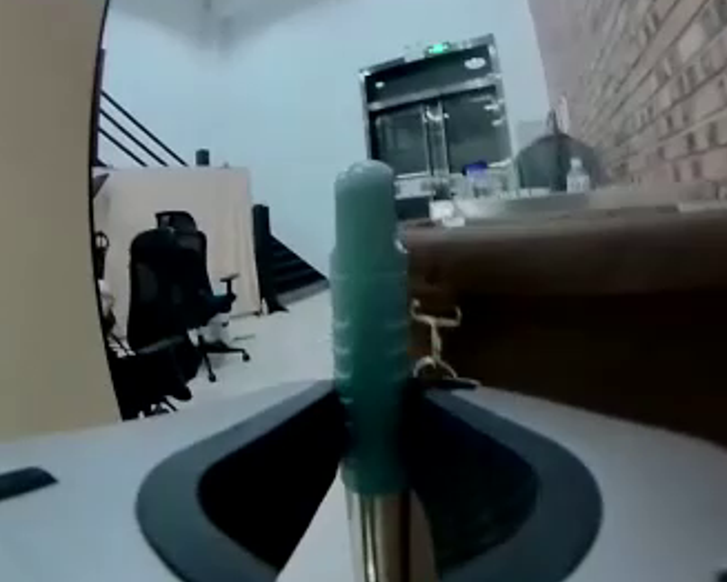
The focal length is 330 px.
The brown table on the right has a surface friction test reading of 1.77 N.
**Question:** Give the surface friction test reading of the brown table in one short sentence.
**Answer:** The brown table's surface friction test reading is 1.77 N.

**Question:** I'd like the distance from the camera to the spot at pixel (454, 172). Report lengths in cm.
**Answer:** About 395 cm.

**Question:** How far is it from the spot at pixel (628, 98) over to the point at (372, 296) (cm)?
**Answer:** Best guess: 123 cm.

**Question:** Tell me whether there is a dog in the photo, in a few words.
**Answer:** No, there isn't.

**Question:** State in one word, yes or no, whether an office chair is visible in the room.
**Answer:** Yes

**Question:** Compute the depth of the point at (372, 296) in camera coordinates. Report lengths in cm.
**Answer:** 9 cm from the camera.

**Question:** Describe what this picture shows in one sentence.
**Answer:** A green-handled object with a metal shaft is held upright between dark gripper fingers, in a room with black office chairs, a brown table, a brick-patterned wall and glass double doors.

